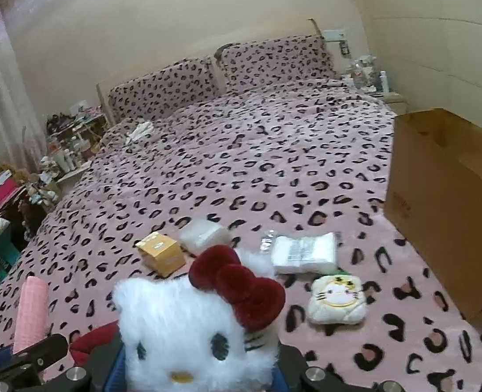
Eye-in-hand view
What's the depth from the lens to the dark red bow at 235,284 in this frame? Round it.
Around 8 cm
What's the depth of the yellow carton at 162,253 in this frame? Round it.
Around 40 cm
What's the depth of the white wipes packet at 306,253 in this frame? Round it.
Around 35 cm
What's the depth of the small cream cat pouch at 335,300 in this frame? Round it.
Around 29 cm
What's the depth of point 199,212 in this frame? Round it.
Around 56 cm
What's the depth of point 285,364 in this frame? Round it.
Around 8 cm
